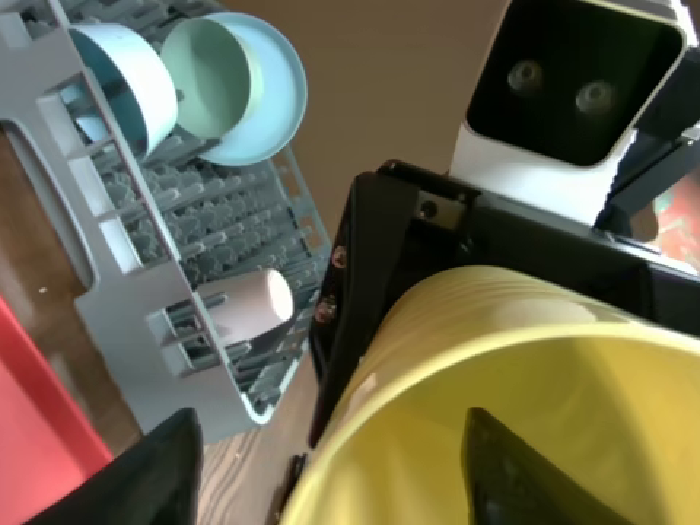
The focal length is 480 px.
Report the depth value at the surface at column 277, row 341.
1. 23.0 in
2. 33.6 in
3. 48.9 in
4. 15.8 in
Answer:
1.
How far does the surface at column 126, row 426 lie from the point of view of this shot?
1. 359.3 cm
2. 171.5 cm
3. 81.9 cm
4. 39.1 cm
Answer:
4.
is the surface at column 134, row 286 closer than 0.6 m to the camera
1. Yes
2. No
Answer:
1.
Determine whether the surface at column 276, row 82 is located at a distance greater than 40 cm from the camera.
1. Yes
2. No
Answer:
1.
